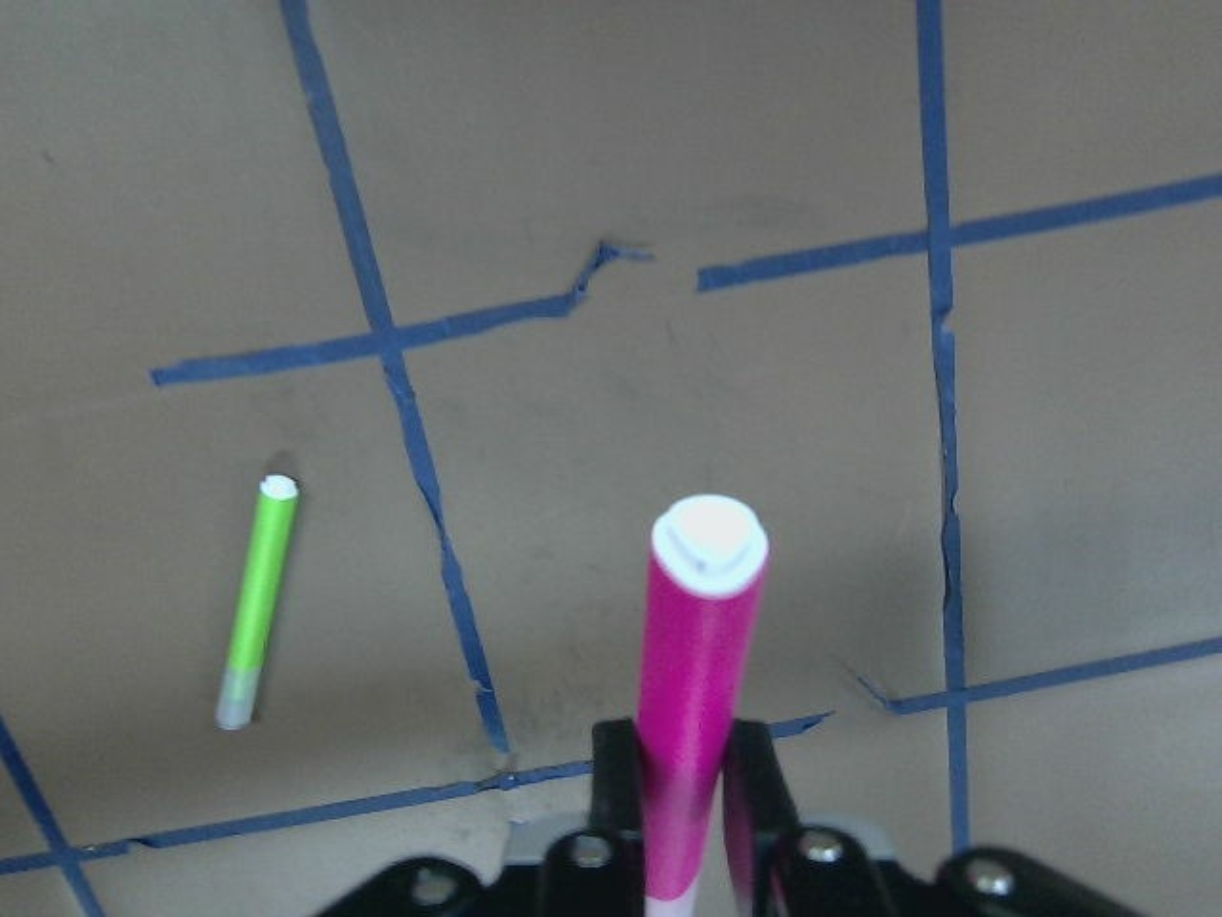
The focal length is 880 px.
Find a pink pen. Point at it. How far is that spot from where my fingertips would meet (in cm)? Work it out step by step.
Where the fingertips would meet: pixel (681, 785), depth ≈ 16.0 cm
Pink pen: pixel (711, 543), depth ≈ 11.2 cm
Ahead = object depth − fingertip depth = 11.2 − 16.0 = -4.8 cm
Right of the fingertips ≈ 0.0 cm
Down from the fingertips ≈ -4.9 cm
Total distance = √(ahead² + right² + down²) = √((-4.8)² + 0.0² + (-4.9)²) = 6.9 cm
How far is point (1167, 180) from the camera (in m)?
0.37
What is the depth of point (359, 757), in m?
0.45
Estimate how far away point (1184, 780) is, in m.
0.49
